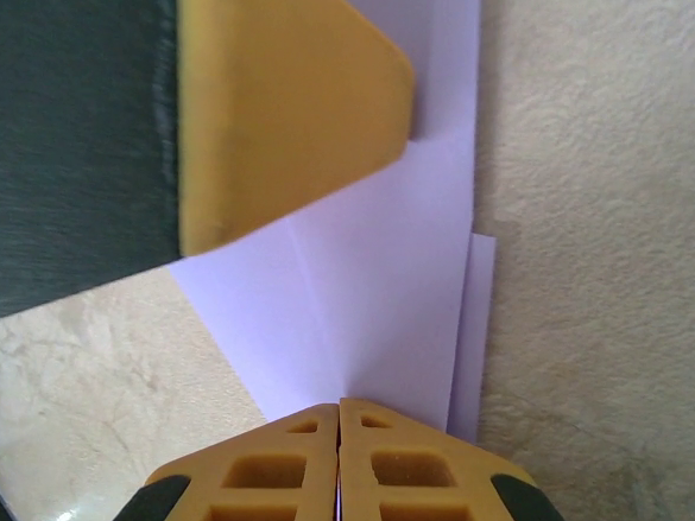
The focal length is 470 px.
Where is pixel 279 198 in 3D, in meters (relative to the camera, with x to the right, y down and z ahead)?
(-0.008, -0.007, 0.054)

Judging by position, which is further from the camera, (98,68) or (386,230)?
(386,230)

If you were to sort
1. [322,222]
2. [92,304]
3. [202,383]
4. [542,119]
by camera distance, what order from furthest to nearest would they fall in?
[92,304] > [202,383] > [322,222] > [542,119]

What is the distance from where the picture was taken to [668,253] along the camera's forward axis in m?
0.062

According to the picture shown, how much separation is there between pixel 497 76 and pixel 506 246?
0.085ft

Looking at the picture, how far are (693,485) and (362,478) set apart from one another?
0.045 metres

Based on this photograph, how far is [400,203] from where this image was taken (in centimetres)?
8.1

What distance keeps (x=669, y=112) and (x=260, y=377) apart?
9.7 centimetres

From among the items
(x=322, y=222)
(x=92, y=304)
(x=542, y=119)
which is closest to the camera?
(x=542, y=119)

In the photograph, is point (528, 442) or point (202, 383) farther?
point (202, 383)

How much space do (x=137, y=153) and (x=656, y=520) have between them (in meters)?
0.085

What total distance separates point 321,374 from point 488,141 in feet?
0.192

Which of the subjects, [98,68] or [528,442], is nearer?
[98,68]

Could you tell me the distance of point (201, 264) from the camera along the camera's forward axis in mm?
122

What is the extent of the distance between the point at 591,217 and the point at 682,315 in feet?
0.056

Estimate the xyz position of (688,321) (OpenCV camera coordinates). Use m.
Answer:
(0.045, 0.008, 0.062)

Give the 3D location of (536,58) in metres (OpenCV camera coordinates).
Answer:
(0.027, -0.029, 0.066)

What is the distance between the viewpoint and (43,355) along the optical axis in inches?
8.31

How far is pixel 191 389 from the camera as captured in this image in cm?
13.9

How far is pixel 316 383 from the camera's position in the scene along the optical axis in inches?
4.05

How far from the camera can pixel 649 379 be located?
2.60 inches

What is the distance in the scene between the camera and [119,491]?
188mm

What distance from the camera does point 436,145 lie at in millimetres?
76
